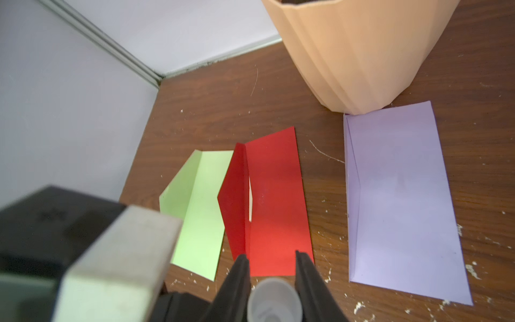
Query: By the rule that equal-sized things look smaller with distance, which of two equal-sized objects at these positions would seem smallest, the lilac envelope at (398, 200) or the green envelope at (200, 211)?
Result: the green envelope
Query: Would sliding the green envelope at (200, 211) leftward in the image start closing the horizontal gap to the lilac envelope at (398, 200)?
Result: no
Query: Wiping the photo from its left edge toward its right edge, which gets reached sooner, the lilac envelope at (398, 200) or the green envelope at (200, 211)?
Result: the green envelope
